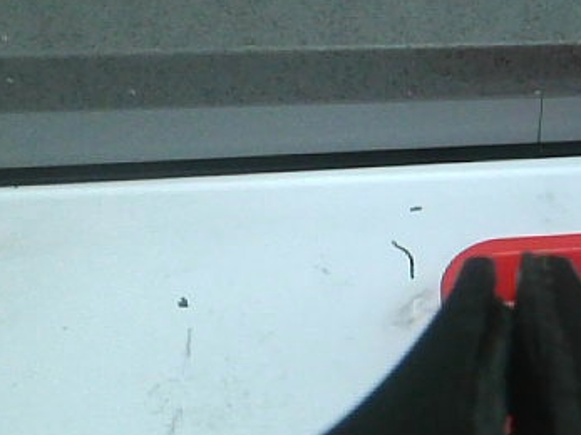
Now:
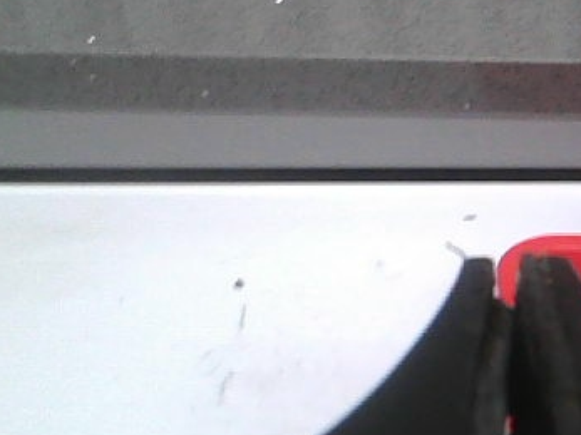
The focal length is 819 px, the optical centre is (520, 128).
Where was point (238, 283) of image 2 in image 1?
[180, 301]
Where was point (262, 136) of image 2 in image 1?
[199, 126]
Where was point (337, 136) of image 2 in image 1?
[278, 122]
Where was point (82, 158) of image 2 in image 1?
[14, 153]
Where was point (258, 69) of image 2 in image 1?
[188, 64]
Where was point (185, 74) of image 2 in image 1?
[110, 72]
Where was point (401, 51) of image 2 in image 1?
[337, 38]
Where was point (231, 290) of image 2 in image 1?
[179, 302]
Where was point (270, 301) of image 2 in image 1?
[218, 315]
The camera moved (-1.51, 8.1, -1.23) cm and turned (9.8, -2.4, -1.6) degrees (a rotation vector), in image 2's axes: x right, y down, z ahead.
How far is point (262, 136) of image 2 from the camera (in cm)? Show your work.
Same point in image 1: (199, 126)
Lens distortion: small
Corrected for the turn = (199, 126) rotated by (-9.8, 2.4, 1.6) degrees = (232, 258)
Parallax in y = 258 - 136 = 122 px
Pixels from centre = 258 - 128 = 130 px
Depth = (focal length * move down - pixels from centre * move ahead) / parallax = (819 * 8.1 - 130 * (-1.23)) / 122 = (6633.9 - (-159.9)) / 122 = 6793.8 / 122 = 55.7 cm
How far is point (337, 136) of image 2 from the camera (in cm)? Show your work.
Same point in image 1: (278, 122)
Lens distortion: small
Corrected for the turn = (278, 122) rotated by (-9.8, 2.4, 1.6) degrees = (310, 256)
Parallax in y = 256 - 136 = 120 px
Pixels from centre = 256 - 128 = 128 px
Depth = (focal length * move down - pixels from centre * move ahead) / parallax = (819 * 8.1 - 128 * (-1.23)) / 120 = (6633.9 - (-157.44)) / 120 = 6791.34 / 120 = 56.6 cm
